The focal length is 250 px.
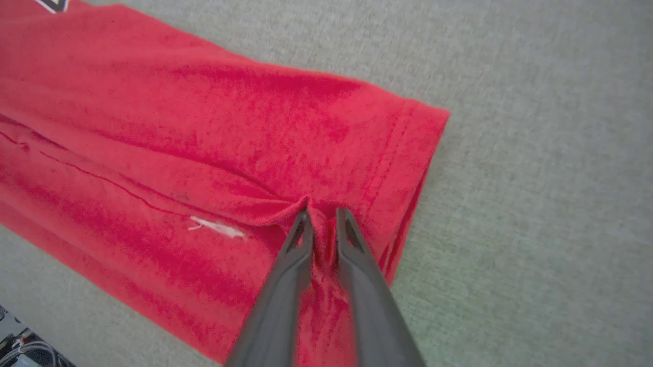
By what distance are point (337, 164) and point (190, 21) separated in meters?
0.121

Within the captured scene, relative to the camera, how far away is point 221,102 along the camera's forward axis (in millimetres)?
120

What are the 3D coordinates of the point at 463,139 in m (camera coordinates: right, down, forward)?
(0.063, -0.019, 0.112)

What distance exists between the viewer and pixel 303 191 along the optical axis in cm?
11.0

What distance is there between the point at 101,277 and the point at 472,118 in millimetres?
204

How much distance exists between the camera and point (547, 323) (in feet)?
0.325

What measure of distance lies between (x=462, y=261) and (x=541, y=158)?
0.188 ft

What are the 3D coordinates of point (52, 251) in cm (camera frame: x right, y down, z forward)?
(-15.6, 3.9, 13.6)

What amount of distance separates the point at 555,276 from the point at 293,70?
0.144 meters

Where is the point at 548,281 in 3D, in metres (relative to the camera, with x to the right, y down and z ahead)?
(0.094, 0.042, 0.101)

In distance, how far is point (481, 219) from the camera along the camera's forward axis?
0.107 m

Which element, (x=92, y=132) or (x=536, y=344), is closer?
(x=536, y=344)

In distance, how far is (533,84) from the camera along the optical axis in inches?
4.46

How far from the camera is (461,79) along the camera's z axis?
0.383 feet

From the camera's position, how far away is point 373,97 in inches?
4.23

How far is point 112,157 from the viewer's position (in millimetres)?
124

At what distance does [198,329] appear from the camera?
0.377ft

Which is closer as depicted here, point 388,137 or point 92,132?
point 388,137

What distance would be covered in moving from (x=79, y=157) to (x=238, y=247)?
0.105 meters

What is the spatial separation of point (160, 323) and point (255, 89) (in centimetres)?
12.4
